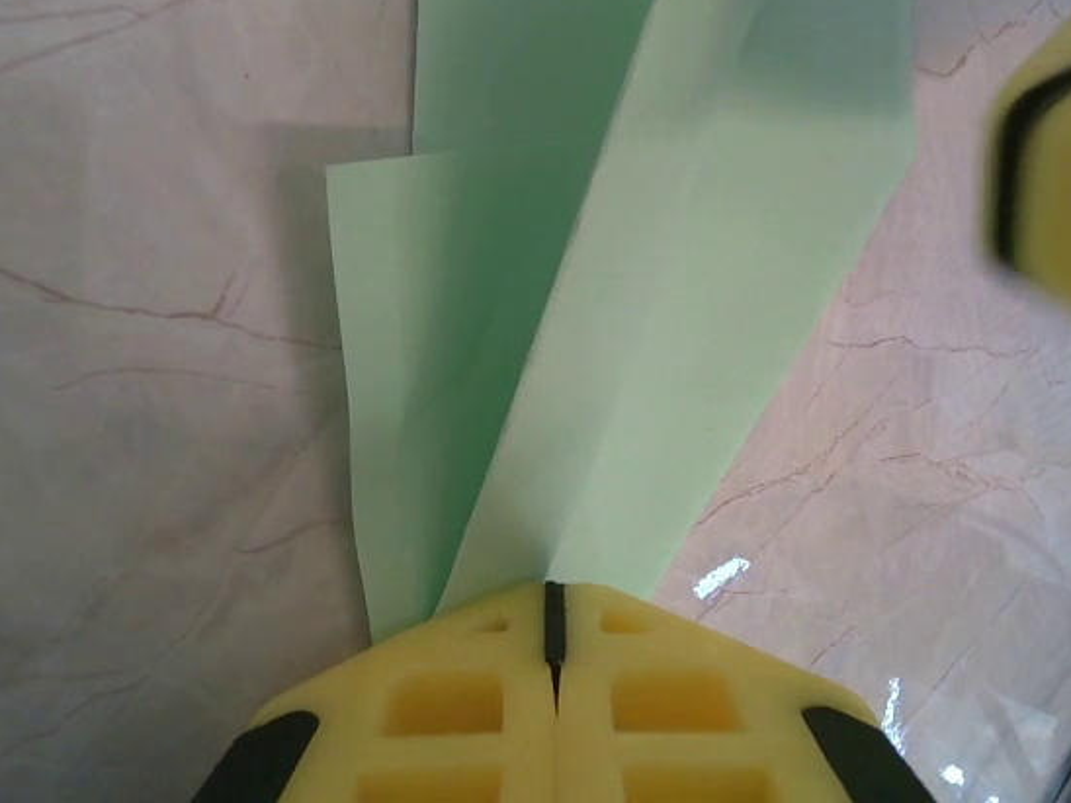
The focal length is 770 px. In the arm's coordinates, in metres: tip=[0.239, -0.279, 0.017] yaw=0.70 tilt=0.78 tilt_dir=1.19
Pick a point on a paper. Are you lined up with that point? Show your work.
Paper: at (567, 362)
Going straight down, the gripper lands at: (537, 616)
Gap right in the picture ≈ 0.004 m
Gap up in the picture ≈ 0.032 m
Picture right, in the arm's axes = (cos(yaw), sin(yaw)) = (cos(0.70), sin(0.70)) = (0.765, 0.644)
Picture up, in the arm's axes = (-sin(yaw), cos(yaw)) = (-0.644, 0.765)
Move = gap right × picture right + gap up × picture up = 0.004 × (0.765, 0.644) + 0.032 × (-0.644, 0.765) = (-0.018, 0.027) m
New position = tip + move = (0.239, -0.279) + (-0.018, 0.027) = (0.221, -0.252) m
Distance to move = √((-0.018)² + 0.027²) = 0.032 m
Lined up (within 0.02 m)? 0.032 ≥ 0.02, so no
